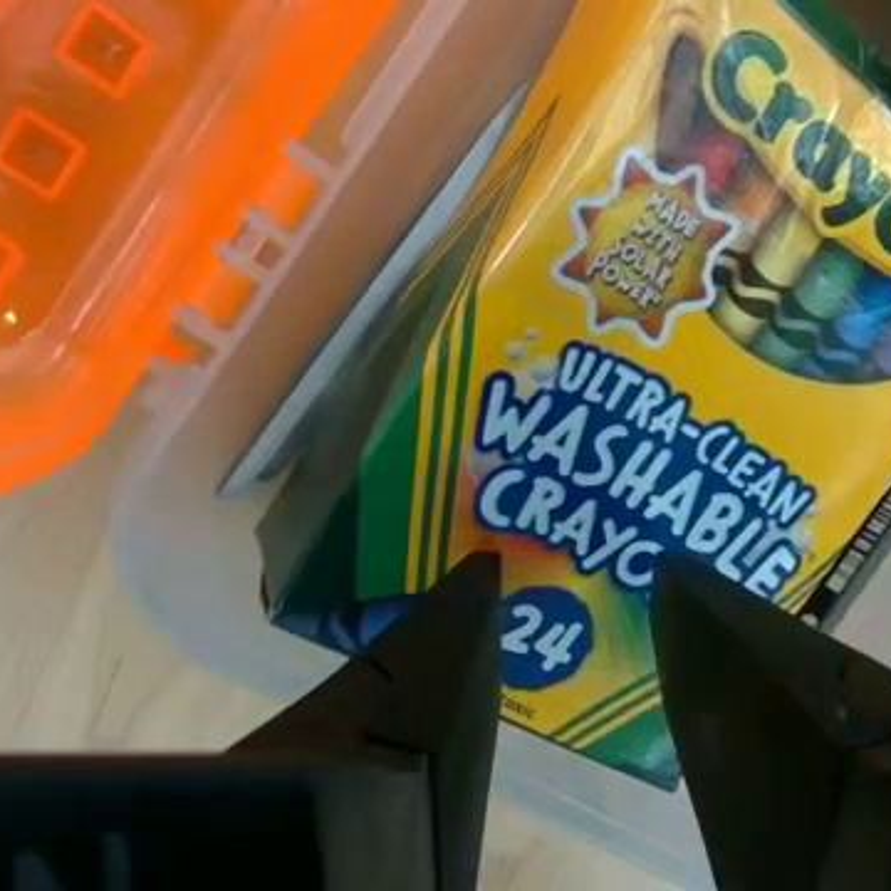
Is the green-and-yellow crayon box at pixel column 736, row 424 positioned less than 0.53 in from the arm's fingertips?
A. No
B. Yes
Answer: A. No
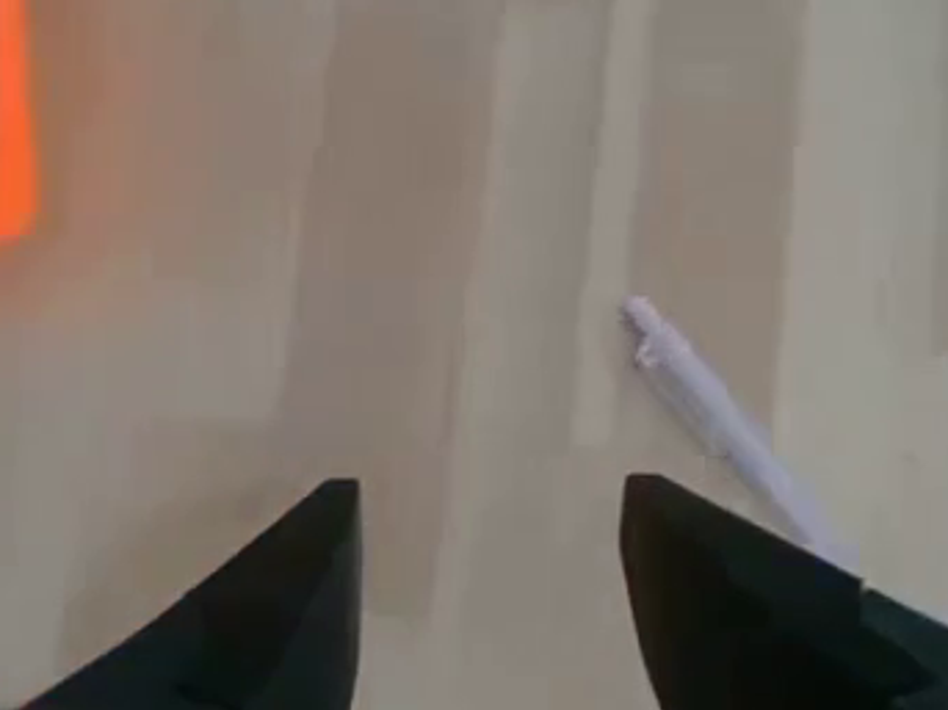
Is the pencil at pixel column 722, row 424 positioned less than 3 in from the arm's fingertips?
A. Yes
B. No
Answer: B. No
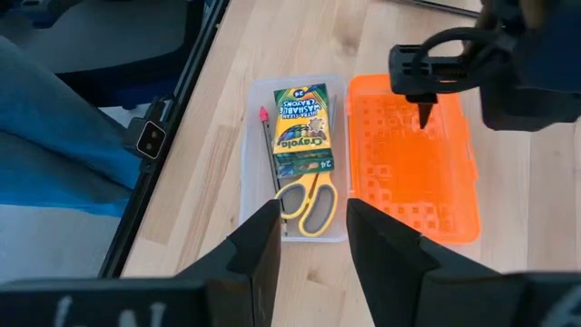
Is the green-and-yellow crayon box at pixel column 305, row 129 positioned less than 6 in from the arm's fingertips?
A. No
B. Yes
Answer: A. No
